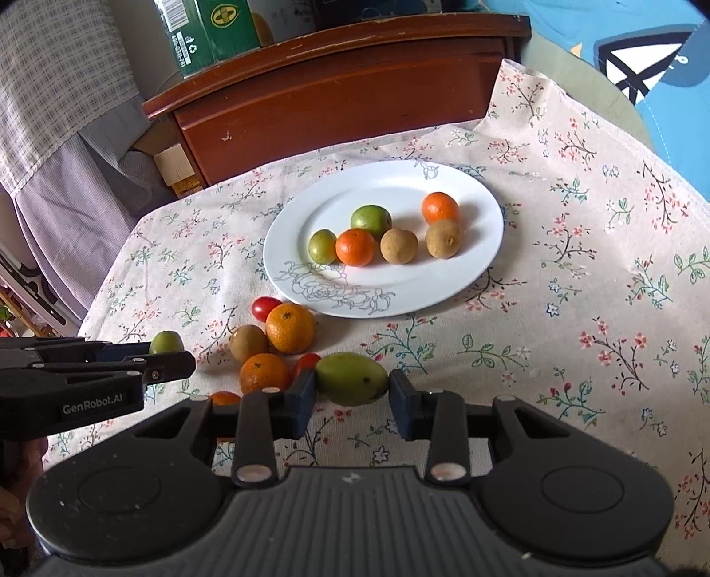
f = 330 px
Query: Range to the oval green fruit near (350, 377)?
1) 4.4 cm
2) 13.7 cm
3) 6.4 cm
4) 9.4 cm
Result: 2)
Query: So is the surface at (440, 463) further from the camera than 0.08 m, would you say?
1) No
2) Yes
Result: 1)
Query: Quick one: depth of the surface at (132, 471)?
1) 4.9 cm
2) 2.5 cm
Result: 1)
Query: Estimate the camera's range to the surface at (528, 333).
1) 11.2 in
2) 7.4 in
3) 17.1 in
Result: 2)
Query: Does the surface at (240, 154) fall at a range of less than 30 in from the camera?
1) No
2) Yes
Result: 2)
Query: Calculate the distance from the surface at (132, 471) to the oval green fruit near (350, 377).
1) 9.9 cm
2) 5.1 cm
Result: 1)
